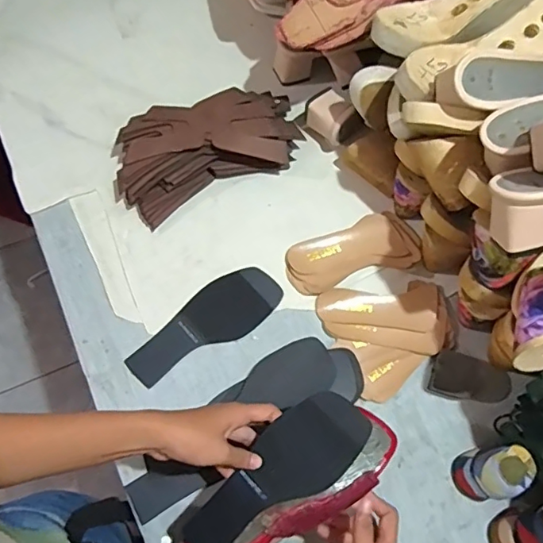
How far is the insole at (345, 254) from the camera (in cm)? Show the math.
Endpoints: (286, 275), (418, 235)
Physical size ≈ 18.5 cm
Apparent size = √((418 - 286)² + (275 - 235)²) = 138 px
Focal length ≈ 530 px
Distance from the camera = focal length × physical size / apparent size = 530 × 18.5 / 138 = 71.1 cm
